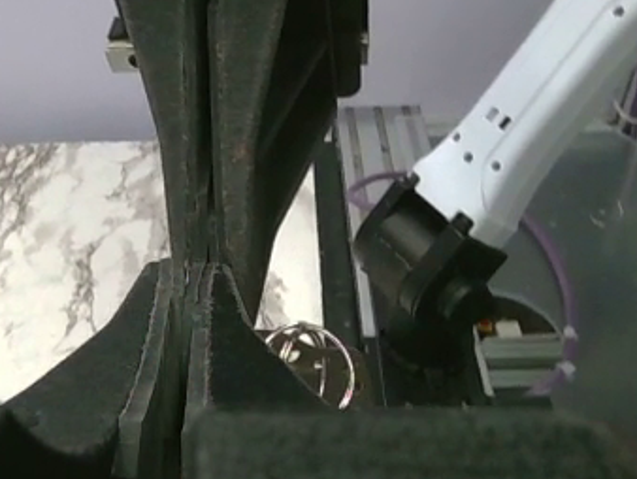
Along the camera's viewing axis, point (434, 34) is 747 mm out.
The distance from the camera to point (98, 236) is 666 mm.
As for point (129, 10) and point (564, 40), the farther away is point (564, 40).
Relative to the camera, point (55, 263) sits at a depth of 641 mm.
